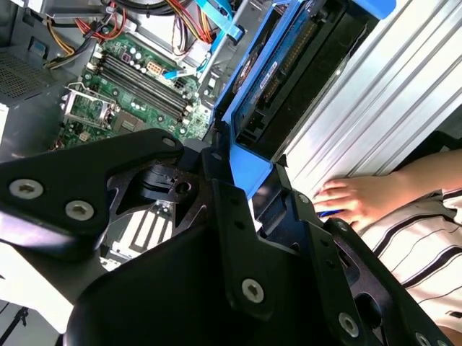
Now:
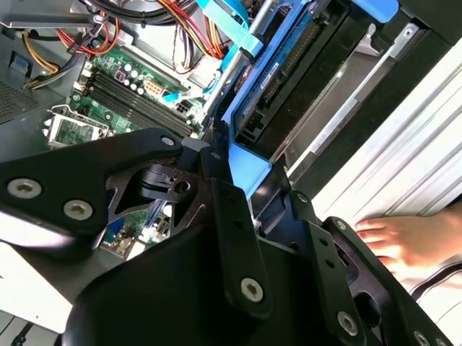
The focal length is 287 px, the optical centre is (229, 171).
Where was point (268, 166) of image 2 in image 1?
moved
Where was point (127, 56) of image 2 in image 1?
[131, 41]
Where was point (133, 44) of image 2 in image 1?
[136, 30]
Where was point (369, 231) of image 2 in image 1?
[334, 190]
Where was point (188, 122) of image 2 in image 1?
[184, 96]
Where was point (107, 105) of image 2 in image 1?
[114, 83]
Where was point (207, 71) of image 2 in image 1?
[199, 53]
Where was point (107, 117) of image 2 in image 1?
[115, 93]
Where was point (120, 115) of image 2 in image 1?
[126, 91]
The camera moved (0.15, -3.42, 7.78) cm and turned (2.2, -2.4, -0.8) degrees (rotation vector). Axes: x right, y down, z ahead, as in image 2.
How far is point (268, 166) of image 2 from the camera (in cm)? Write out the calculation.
In image 1: it moved, so can't triangulate
Depth ≈ 13.9 cm
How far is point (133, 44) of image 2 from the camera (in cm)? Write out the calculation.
In image 1: (136, 30)
Lens distortion: small
With the camera's turn undone = (136, 30) rotated by (-2.2, 2.4, 0.8) degrees = (152, 44)
Shift in x = 152 - 133 = 19 px
Pixels from centre = 152 - 229 = -77 px
Depth = (focal length × move right - pixels from centre × move ahead) / shift = (287 × 0.15 - (-77) × 7.78) / 19 = (43.05 - (-599.06)) / 19 = 642.11 / 19 = 33.8 cm
